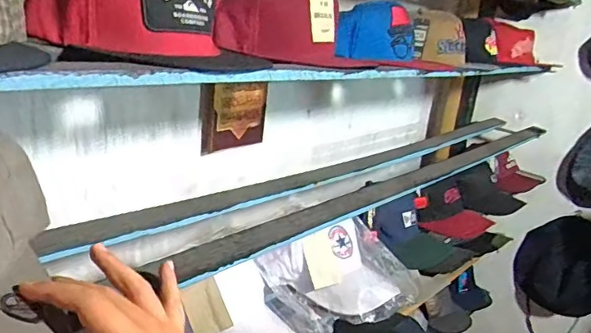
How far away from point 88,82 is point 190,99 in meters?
0.522

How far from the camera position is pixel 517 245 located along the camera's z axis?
151.1 centimetres

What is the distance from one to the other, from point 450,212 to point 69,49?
832 mm

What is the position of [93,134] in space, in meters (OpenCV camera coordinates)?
(-0.304, -0.047, 0.795)

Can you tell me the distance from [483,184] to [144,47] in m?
0.984

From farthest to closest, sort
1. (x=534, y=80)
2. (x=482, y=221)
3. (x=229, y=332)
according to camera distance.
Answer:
(x=534, y=80)
(x=482, y=221)
(x=229, y=332)

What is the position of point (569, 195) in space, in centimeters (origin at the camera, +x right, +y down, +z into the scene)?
(76.6, 8.1, 143.6)

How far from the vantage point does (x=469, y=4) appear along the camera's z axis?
1444 millimetres

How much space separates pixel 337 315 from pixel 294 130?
505 mm

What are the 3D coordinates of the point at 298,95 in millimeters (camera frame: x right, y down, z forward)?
(7, -149, 1105)

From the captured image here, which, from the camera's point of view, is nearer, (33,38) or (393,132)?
(33,38)

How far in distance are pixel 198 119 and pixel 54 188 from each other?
264 mm

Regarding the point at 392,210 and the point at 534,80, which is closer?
the point at 392,210

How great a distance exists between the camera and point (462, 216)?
1105mm

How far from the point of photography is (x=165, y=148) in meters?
0.897

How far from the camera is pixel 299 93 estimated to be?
110.4 centimetres

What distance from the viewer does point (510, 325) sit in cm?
160.2

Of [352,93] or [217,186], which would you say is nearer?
[217,186]

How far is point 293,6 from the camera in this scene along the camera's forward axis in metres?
0.666

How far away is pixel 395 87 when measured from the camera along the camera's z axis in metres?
1.391

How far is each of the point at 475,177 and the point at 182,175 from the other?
71.6 cm

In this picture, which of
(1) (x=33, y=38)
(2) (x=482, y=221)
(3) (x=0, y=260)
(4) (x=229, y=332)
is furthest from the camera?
(2) (x=482, y=221)

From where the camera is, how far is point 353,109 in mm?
1276
